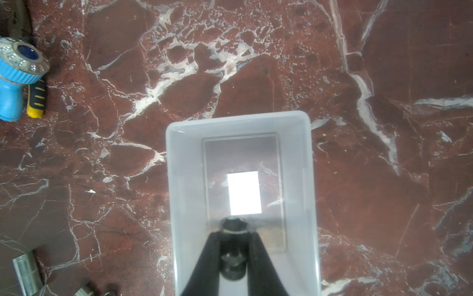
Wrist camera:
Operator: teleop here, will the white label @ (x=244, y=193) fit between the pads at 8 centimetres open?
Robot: Yes.
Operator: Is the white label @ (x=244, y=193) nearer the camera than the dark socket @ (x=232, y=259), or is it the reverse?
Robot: The dark socket.
